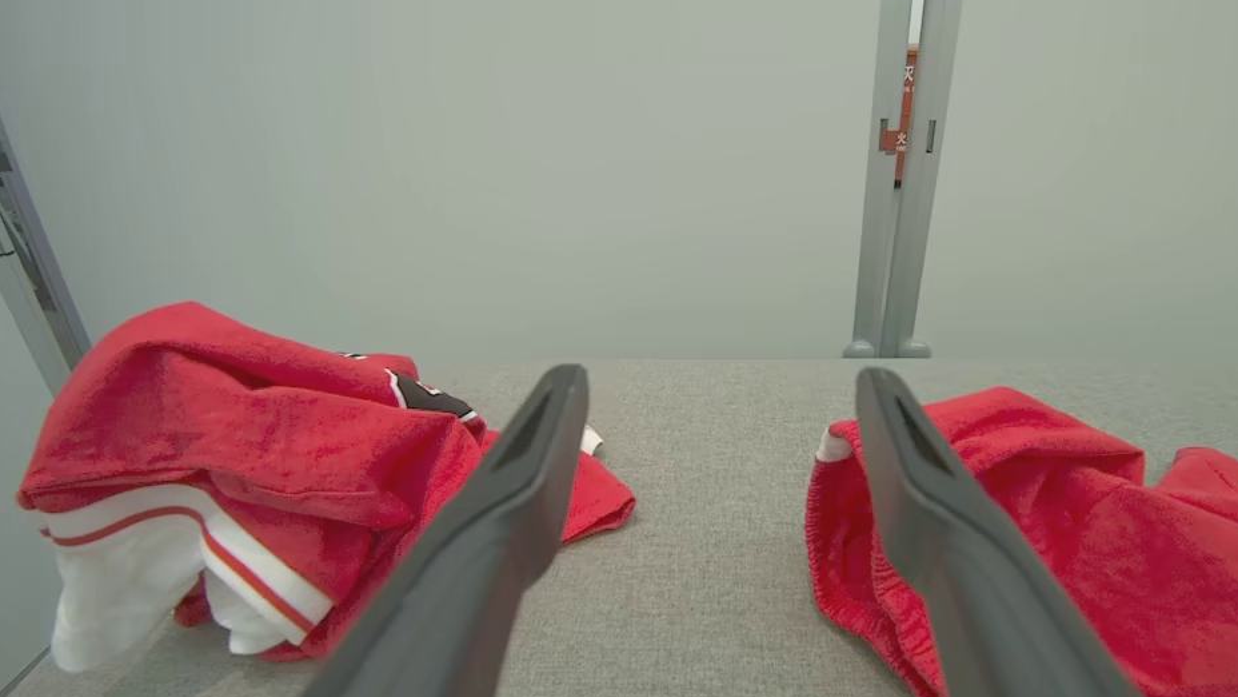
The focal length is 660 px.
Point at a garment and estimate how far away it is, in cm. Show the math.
Pixel: (254, 458)
Edges: (77, 669), (328, 351)
Span in pixels = sqrt((328 - 77)^2 + (669 - 351)^2) = 405 px
Real span: about 13.9 cm
Distance = focal length * real span / span in pixels = 660 * 13.9 / 405 = 22.7 cm
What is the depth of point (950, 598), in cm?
7.3
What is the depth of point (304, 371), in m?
0.25
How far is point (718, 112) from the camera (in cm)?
69.2
